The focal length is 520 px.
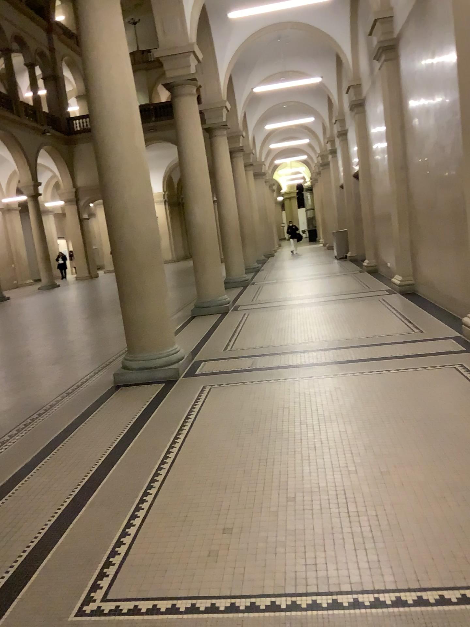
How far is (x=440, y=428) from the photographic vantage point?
3410mm

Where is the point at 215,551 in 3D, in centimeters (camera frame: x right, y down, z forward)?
(-8, 112, 239)

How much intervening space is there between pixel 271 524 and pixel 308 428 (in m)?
1.19

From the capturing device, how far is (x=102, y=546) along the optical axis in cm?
255

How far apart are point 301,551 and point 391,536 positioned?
0.42m

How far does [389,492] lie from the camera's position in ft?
8.89

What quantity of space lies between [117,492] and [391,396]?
2220 millimetres

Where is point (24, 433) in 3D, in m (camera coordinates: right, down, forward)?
(-1.72, 1.04, 4.28)

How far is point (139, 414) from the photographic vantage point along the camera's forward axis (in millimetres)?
4379

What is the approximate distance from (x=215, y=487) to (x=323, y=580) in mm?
1000

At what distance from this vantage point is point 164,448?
3627 millimetres

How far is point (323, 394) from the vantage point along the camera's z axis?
4.35 meters

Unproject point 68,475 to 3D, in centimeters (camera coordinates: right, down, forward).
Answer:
(-108, 110, 339)

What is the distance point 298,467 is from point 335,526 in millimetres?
652

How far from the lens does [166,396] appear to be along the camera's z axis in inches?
187

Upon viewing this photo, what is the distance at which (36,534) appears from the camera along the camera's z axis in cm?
272

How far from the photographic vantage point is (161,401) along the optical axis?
4.63 metres
